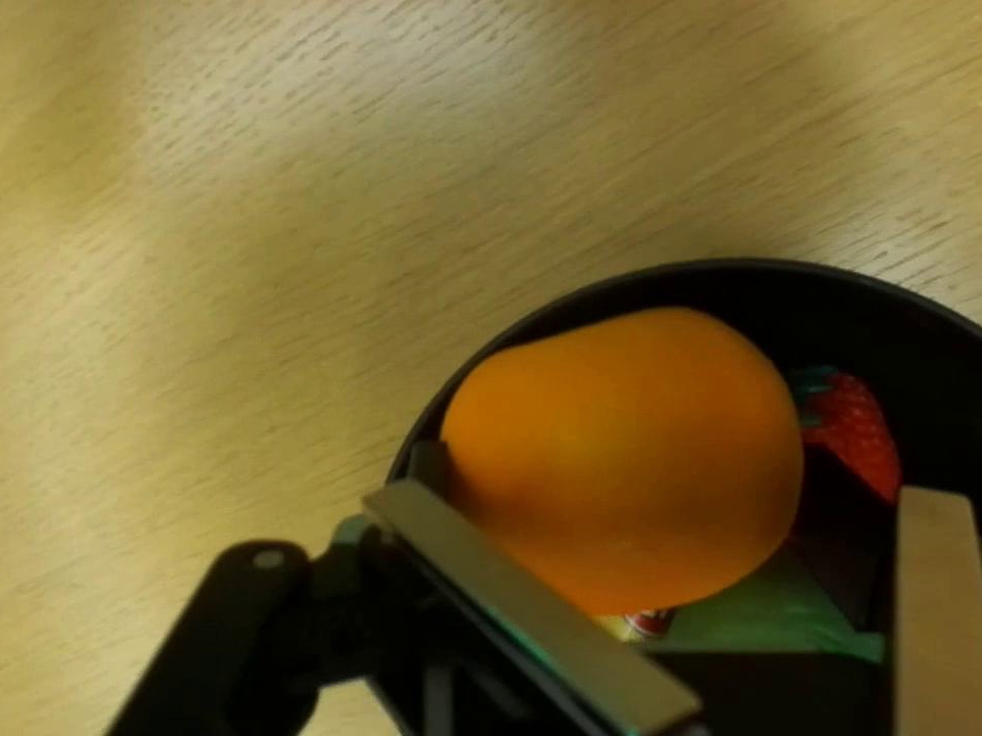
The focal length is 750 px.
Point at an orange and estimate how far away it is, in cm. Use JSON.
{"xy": [631, 450], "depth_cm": 13.8}
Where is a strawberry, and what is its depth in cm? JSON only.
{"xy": [850, 435], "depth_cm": 18.7}
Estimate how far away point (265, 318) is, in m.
0.253
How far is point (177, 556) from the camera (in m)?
0.281
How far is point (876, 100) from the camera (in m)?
0.203
